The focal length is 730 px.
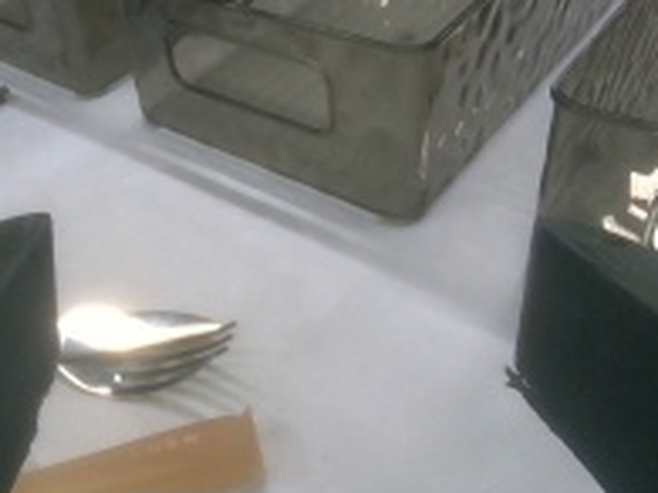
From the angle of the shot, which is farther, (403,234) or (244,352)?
(403,234)

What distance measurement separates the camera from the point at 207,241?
11.30 inches

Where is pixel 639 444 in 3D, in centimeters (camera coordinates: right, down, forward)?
(3.2, 2.1, 8.3)

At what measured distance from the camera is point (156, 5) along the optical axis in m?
0.29

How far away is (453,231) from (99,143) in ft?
0.56

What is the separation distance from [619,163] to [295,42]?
11.3cm

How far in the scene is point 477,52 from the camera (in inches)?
10.79

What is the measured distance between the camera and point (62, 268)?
27.8cm

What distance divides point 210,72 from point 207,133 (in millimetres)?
28

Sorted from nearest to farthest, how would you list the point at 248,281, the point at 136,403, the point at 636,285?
the point at 636,285
the point at 136,403
the point at 248,281

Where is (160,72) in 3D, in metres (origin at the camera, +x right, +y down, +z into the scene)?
(-0.076, -0.078, 0.320)

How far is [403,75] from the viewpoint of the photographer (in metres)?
0.24

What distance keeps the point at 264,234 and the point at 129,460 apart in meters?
0.11

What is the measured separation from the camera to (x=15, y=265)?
7.8 centimetres

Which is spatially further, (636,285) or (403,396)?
(403,396)

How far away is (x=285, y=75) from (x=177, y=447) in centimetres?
16.9

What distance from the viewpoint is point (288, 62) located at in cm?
29.0

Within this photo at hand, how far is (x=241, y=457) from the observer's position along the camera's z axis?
0.21 meters

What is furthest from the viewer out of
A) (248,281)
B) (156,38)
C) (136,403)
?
(156,38)

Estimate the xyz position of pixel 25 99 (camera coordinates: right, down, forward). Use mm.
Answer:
(-162, -78, 369)

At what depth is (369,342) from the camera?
0.25 m

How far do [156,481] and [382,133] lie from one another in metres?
0.14

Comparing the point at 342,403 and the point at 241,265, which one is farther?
the point at 241,265
